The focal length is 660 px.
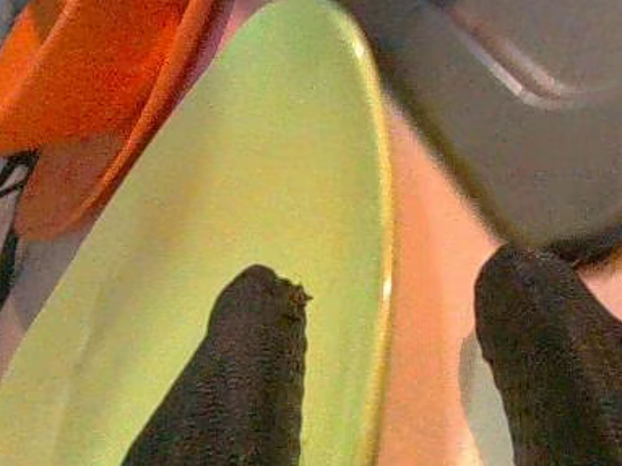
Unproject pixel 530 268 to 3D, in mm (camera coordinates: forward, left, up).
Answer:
(88, -30, -5)

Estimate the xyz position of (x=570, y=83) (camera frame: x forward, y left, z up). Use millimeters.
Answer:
(119, -48, 28)

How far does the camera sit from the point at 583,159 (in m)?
0.11

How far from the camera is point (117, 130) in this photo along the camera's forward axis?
0.32m

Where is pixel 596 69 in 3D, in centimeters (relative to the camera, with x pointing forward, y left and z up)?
(11.6, -5.2, 2.9)

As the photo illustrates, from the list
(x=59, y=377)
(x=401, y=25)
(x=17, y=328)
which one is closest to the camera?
(x=401, y=25)

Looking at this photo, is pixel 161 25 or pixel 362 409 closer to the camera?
pixel 362 409

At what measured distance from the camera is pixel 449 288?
0.13 meters

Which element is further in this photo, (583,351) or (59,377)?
(59,377)

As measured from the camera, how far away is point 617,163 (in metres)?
0.10

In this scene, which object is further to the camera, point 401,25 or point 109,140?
point 109,140

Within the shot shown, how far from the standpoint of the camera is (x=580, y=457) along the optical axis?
0.07 meters

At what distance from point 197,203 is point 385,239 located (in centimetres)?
12.2

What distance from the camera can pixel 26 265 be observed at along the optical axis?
419 mm

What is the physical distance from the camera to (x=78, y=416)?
24.1 cm

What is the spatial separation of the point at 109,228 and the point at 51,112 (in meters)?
0.06

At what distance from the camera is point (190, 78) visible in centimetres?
28.8

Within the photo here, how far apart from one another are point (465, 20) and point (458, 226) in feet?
0.18

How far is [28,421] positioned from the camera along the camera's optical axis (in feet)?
0.86

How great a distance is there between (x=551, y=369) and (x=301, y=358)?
33 millimetres

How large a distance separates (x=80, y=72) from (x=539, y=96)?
207 mm

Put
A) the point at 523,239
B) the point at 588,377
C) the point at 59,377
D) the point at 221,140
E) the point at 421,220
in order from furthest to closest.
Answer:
1. the point at 59,377
2. the point at 221,140
3. the point at 421,220
4. the point at 523,239
5. the point at 588,377

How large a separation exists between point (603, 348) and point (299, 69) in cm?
12.8
